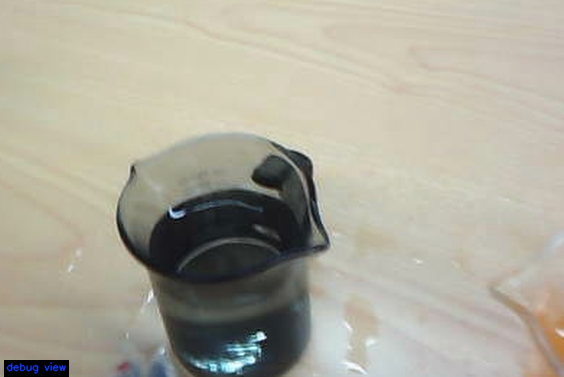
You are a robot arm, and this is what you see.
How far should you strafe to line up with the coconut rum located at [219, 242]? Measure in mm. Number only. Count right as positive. 11
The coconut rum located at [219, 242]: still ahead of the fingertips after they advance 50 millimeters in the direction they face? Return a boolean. true
